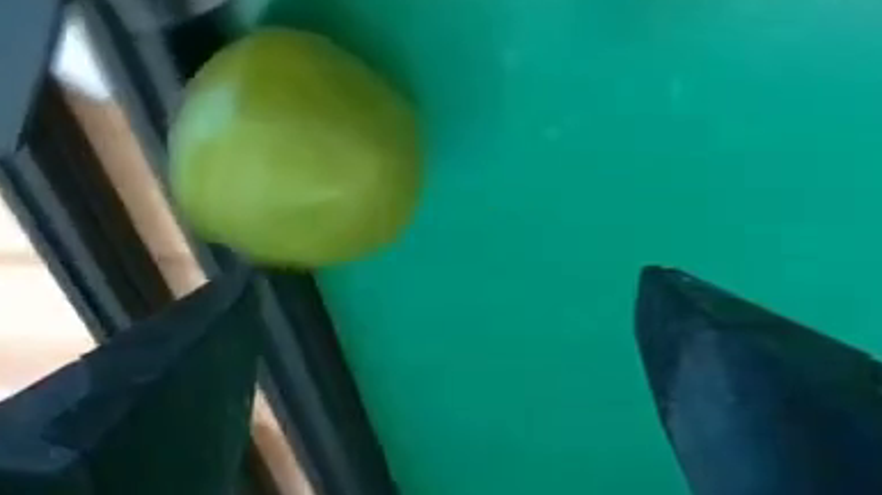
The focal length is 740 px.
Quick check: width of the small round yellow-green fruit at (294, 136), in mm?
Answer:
49 mm
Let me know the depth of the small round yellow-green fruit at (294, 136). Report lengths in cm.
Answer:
14 cm
